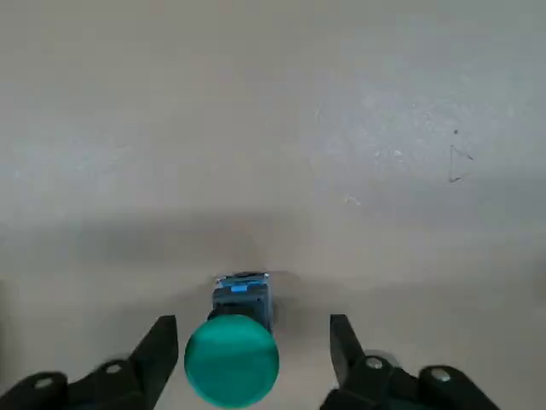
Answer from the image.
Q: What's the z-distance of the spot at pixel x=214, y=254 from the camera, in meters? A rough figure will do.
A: Close to 0.20m.
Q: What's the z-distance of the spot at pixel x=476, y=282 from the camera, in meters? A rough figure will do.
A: It's 0.20m away.
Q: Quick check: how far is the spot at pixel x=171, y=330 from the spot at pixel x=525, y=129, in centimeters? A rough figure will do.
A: I'd say 22cm.
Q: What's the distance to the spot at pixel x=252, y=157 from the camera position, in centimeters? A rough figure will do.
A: Depth: 20cm.
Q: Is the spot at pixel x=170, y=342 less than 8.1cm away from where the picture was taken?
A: No
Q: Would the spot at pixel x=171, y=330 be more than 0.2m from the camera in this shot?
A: No
